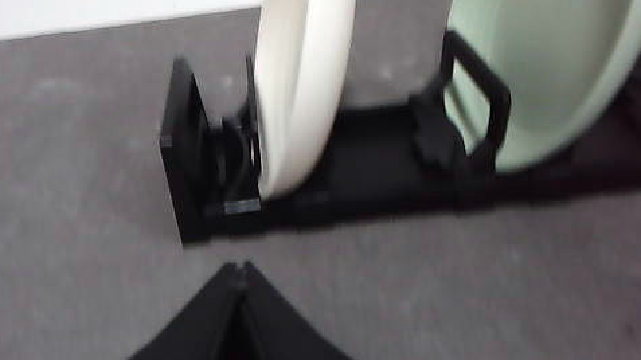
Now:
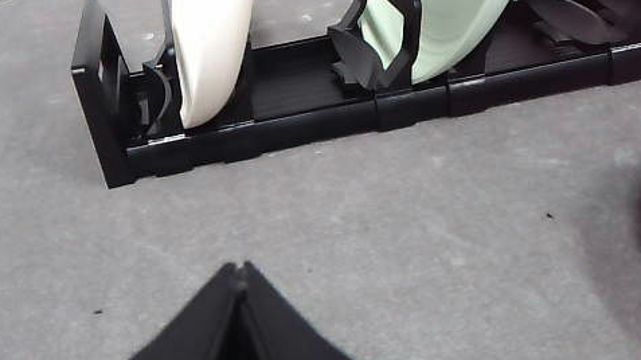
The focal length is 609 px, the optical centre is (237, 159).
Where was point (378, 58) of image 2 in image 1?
[460, 138]
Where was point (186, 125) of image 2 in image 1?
[264, 197]
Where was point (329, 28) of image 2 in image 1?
[411, 98]
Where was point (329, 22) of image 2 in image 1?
[411, 84]
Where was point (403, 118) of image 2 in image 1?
[483, 204]
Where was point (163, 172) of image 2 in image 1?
[236, 236]
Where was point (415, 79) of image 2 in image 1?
[499, 169]
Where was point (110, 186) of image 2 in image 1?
[185, 244]
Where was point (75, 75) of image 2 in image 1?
[164, 144]
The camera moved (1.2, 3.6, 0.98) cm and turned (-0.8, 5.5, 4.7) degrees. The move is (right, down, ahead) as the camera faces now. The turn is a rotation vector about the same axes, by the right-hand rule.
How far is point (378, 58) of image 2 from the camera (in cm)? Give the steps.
Match in image 1: (460, 138)
Lens distortion: small
With the camera's turn undone = (460, 138) rotated by (0.8, -5.5, -4.7) degrees = (393, 115)
Disparity in y = 115 - 58 = 57 px
Pixels from centre = 115 - 159 = -44 px
Depth = (focal length * move down - pixels from centre * move ahead) / disparity = (609 * 3.6 - (-44) * 0.98) / 57 = (2192.4 - (-43.12)) / 57 = 2235.52 / 57 = 39.2 cm
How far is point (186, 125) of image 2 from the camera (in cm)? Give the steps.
Match in image 1: (264, 197)
Lens distortion: small
With the camera's turn undone = (264, 197) rotated by (0.8, -5.5, -4.7) degrees = (208, 189)
Disparity in y = 189 - 125 = 64 px
Pixels from centre = 189 - 159 = 30 px
Depth = (focal length * move down - pixels from centre * move ahead) / disparity = (609 * 3.6 - 30 * 0.98) / 64 = (2192.4 - 29.4) / 64 = 2163 / 64 = 33.8 cm
